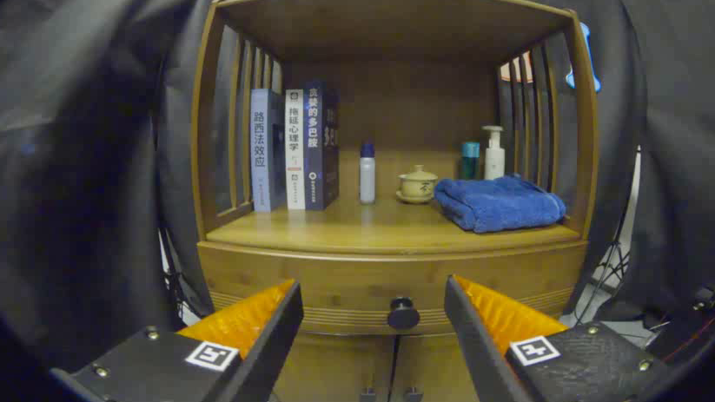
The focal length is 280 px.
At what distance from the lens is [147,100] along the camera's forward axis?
522 millimetres

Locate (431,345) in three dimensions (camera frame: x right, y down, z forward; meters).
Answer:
(0.100, 0.238, 0.346)

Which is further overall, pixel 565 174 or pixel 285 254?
pixel 565 174

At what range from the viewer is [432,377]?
1.223 ft

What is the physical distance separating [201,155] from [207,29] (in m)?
0.201

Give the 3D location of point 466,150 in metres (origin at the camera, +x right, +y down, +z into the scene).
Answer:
(0.226, -0.118, 0.554)

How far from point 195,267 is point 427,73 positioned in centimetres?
84.7

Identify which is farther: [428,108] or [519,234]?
[428,108]

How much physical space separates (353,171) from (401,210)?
0.199m

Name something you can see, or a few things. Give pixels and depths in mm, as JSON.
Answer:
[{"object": "wooden cabinet", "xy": [393, 270], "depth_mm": 319}, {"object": "saucer", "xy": [416, 201], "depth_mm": 550}, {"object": "folded blue towel", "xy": [499, 203], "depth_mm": 355}, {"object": "white pump bottle", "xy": [493, 153], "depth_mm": 544}, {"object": "blue cap", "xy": [367, 150], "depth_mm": 558}, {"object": "bench", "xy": [368, 228], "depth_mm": 408}]

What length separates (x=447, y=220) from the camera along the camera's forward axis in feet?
1.419

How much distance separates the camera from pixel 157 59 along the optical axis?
0.501 m

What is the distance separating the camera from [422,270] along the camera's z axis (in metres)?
0.317

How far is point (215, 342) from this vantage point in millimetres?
82

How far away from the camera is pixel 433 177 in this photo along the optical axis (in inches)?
21.35

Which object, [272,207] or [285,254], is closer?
[285,254]

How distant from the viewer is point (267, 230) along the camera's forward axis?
0.394 m

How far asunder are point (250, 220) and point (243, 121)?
19.7 cm
